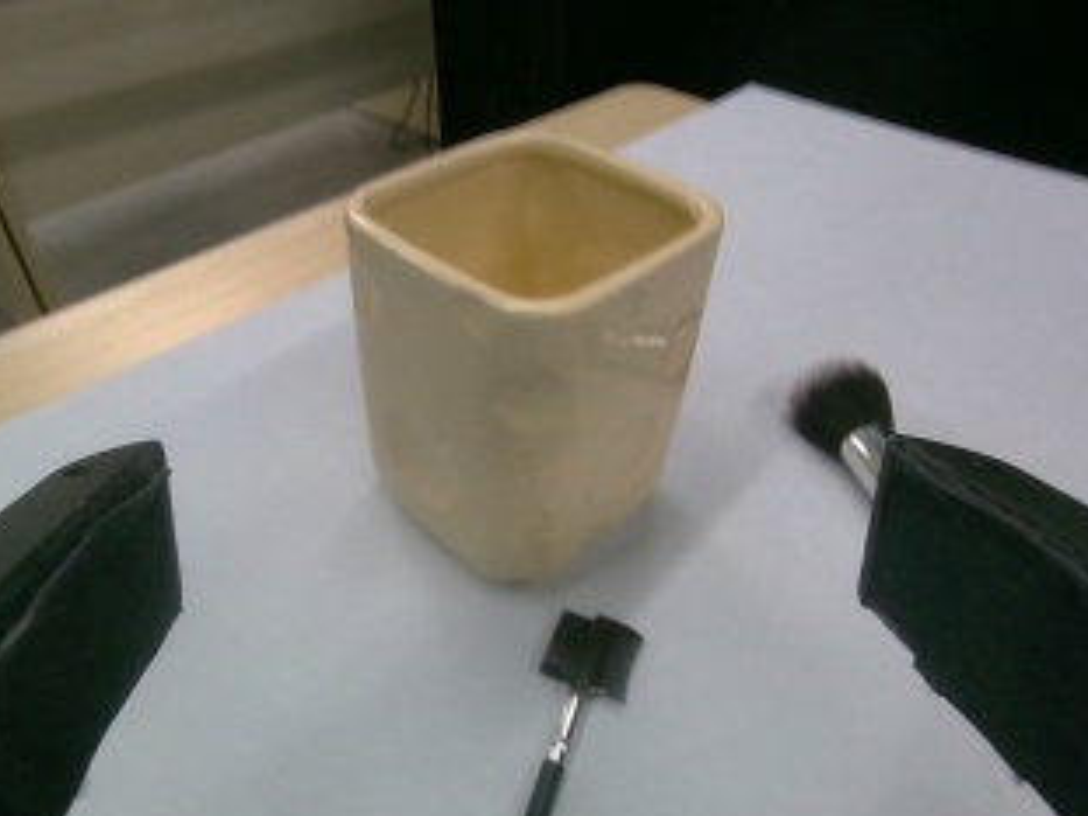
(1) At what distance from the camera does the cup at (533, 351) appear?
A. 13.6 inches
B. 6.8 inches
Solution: B
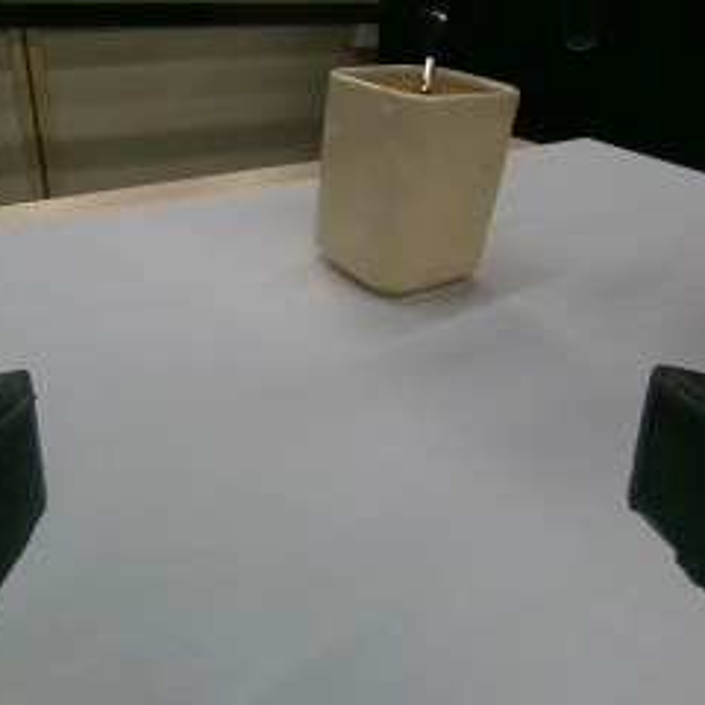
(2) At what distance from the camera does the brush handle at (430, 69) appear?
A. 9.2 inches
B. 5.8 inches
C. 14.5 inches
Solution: C
